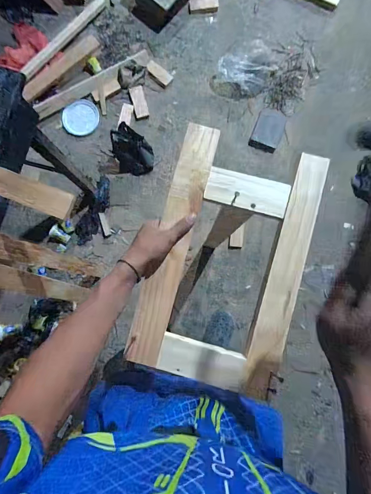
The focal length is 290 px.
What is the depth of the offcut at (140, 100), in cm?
145.7
